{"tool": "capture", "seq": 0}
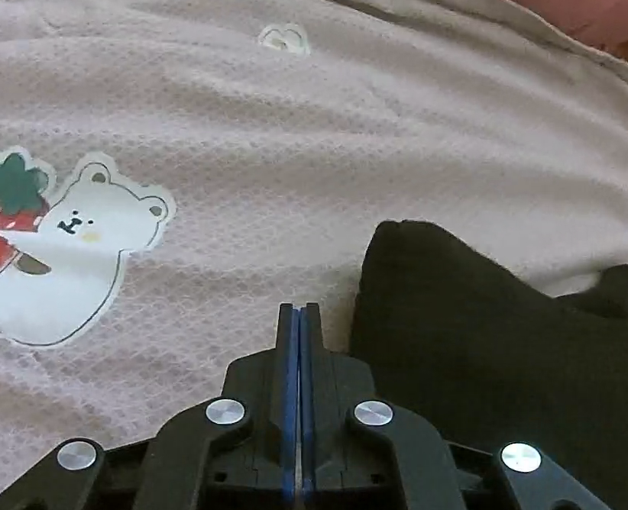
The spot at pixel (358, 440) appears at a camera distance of 8cm.
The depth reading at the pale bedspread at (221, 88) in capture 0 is 22cm.
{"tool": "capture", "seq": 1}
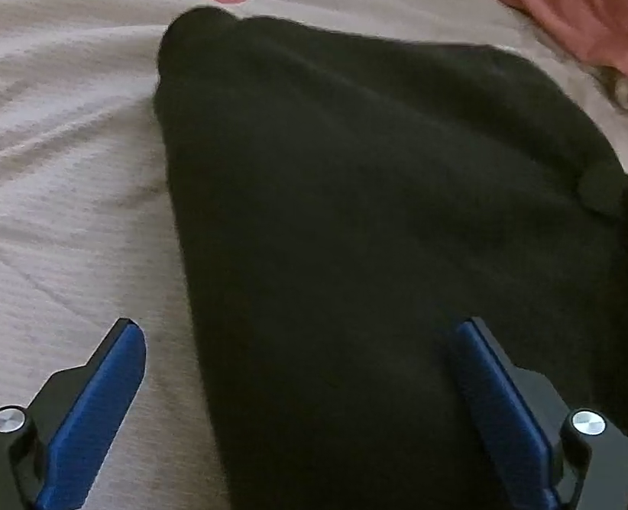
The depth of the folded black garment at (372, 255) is 14cm.
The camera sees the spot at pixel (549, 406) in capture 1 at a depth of 8cm.
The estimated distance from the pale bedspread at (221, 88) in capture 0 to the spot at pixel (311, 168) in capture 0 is 7cm.
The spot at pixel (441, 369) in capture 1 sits 12cm from the camera.
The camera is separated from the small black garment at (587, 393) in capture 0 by 14cm.
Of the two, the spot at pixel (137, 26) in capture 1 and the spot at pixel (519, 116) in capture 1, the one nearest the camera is the spot at pixel (519, 116) in capture 1.
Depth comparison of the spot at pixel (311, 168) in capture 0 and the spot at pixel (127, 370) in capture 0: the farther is the spot at pixel (311, 168) in capture 0.
